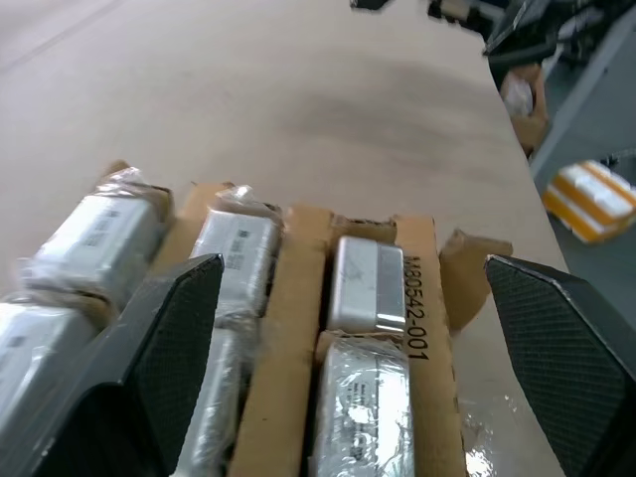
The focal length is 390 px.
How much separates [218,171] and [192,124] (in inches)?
2.11

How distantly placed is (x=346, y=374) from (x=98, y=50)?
34.2cm

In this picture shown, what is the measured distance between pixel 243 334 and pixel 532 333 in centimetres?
7.2

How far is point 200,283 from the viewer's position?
0.088 meters

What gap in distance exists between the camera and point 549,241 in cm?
21.7

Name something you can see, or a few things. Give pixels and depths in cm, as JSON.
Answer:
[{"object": "cardboard strips", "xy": [294, 297], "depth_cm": 13.2}]

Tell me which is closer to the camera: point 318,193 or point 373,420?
point 373,420

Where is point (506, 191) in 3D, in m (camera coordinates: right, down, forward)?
(0.118, -0.031, 0.244)

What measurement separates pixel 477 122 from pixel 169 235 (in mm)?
249

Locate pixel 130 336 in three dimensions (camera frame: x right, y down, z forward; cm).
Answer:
(-3.0, 1.5, 6.2)

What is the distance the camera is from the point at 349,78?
12.87 inches

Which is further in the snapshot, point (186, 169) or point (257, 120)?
point (257, 120)

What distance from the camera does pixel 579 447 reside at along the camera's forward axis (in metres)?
0.065

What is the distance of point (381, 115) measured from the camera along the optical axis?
11.46 inches

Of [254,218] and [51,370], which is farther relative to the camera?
[254,218]

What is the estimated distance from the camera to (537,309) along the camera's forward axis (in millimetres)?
79

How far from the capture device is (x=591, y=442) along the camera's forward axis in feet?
0.206

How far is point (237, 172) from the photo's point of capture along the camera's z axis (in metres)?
0.228
